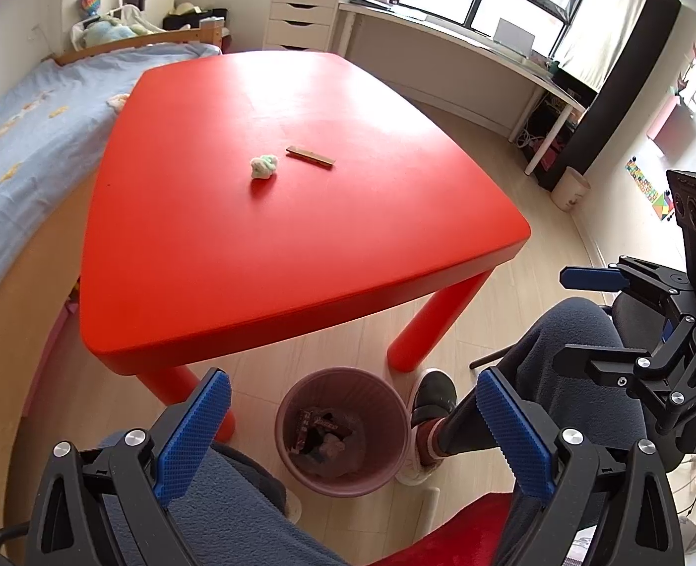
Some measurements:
Which is farther out, the spot at (x=563, y=187) or the spot at (x=208, y=277)?

the spot at (x=563, y=187)

Taking depth into account, what's the distance between the crumpled white-green paper wad at (x=263, y=167) and the spot at (x=282, y=281)?

13.0 cm

Can you estimate how far the red table at (x=231, y=260) is from the spot at (x=176, y=242)?

5.6 cm

Estimate the distance between the camera and the spot at (x=313, y=116).

40.1 cm

Distance from camera to the shoe at (x=432, y=391) minus distance to the spot at (x=582, y=287): what is it?

45.4 cm

Point to a white desk.

(x=476, y=46)

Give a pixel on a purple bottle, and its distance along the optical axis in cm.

can't see any purple bottle

